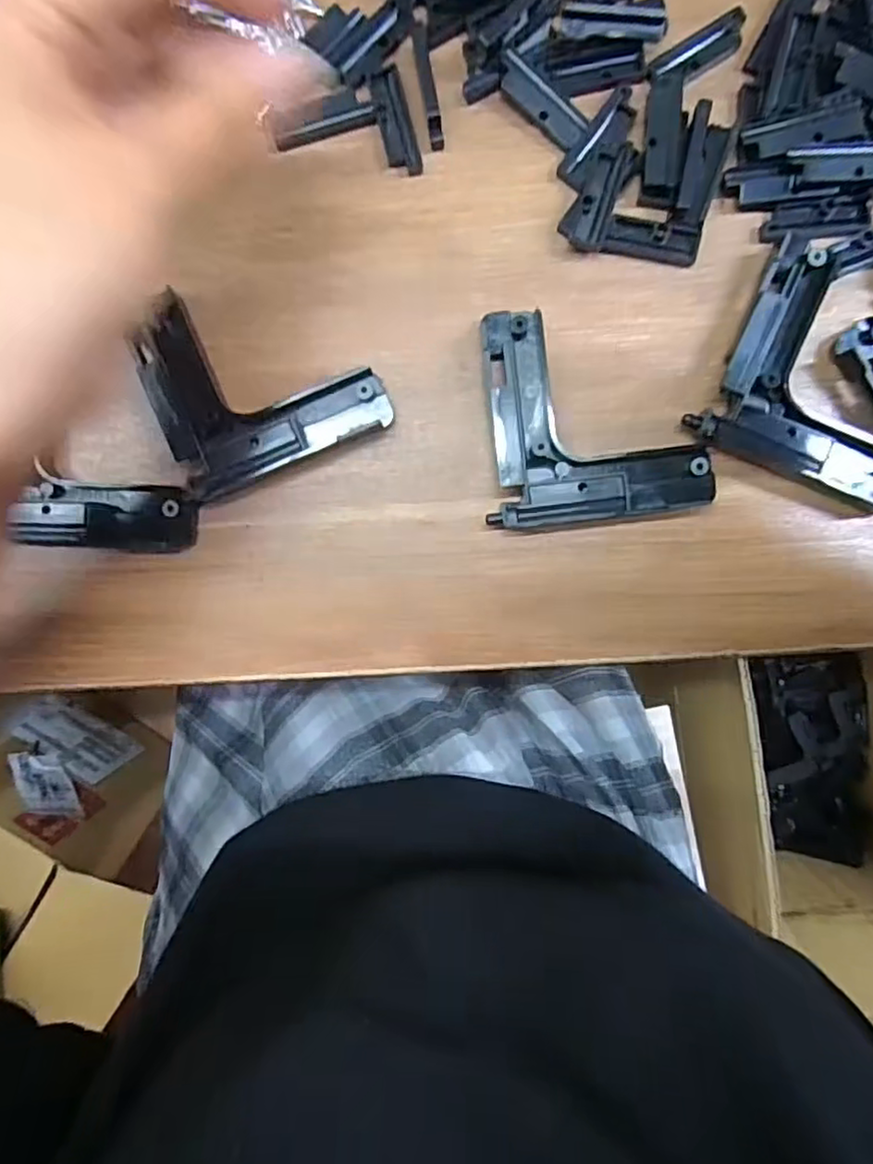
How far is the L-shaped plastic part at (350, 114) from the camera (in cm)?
22.6
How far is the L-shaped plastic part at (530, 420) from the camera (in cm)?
22.4
